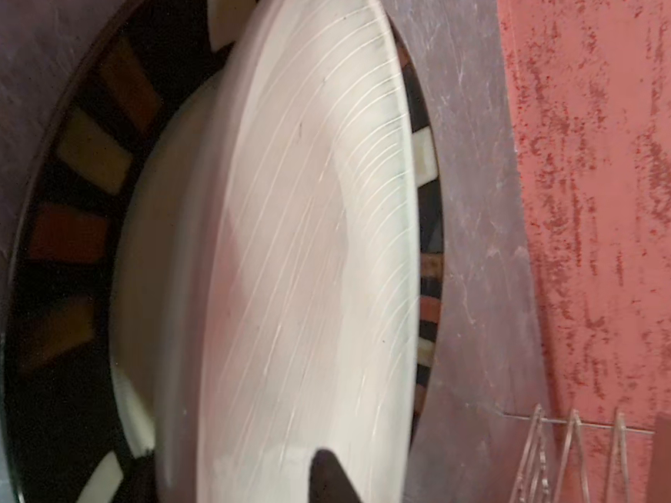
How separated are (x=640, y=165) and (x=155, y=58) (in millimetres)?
453

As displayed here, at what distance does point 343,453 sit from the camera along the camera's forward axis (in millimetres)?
199

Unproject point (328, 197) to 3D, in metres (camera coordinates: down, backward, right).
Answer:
(-0.018, -0.181, -0.004)

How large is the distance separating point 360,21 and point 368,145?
44 mm

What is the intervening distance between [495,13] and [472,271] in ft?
0.616

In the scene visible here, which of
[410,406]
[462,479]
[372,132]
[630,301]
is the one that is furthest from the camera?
[630,301]

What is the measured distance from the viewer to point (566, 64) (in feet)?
1.482

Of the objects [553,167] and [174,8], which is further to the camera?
[553,167]

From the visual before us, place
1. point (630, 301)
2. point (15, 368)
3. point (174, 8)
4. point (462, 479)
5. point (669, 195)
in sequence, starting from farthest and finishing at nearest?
1. point (630, 301)
2. point (669, 195)
3. point (462, 479)
4. point (174, 8)
5. point (15, 368)

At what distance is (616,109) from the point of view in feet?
1.489

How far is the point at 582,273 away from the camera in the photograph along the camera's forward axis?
0.553 metres

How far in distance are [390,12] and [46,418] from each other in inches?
9.71

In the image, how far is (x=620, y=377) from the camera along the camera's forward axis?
0.600 m

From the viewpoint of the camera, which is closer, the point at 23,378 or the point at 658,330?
the point at 23,378

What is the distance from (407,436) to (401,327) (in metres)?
0.044

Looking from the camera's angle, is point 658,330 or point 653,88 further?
point 658,330

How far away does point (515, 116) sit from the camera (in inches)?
19.57

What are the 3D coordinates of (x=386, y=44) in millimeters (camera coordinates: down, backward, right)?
(-71, -188, 17)

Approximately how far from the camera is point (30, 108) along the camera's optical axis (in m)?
0.116

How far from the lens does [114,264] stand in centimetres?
12.5

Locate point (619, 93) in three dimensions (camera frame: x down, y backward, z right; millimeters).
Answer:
(-119, -446, 215)

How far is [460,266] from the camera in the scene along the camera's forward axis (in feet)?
1.272

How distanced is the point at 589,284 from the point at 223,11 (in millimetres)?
499
